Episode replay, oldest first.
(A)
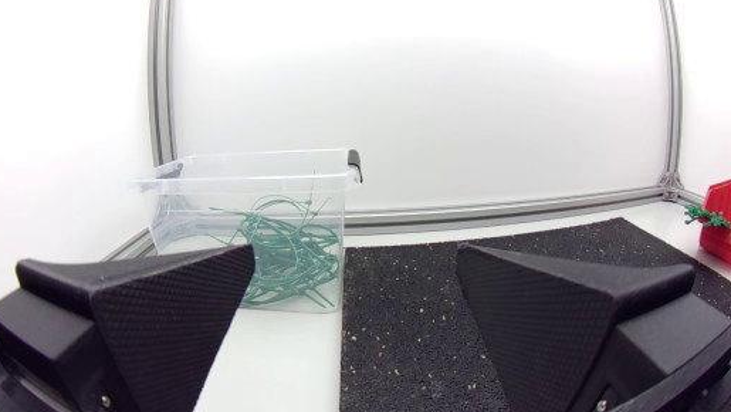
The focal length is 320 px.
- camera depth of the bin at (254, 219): 328 mm
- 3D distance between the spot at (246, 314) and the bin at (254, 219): 132 mm
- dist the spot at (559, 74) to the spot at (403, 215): 471 mm
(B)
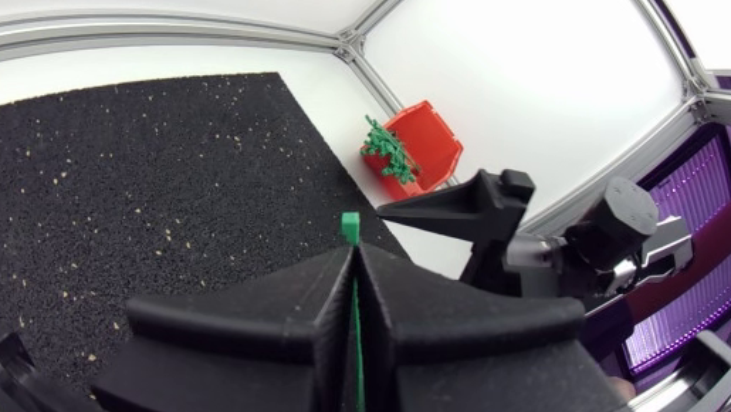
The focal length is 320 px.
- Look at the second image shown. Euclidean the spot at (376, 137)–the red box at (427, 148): 284 mm
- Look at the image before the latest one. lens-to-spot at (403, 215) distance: 613 mm
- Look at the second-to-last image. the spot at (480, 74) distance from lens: 574 mm
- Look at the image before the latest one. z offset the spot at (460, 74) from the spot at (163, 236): 226 mm
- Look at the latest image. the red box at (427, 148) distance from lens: 724 mm
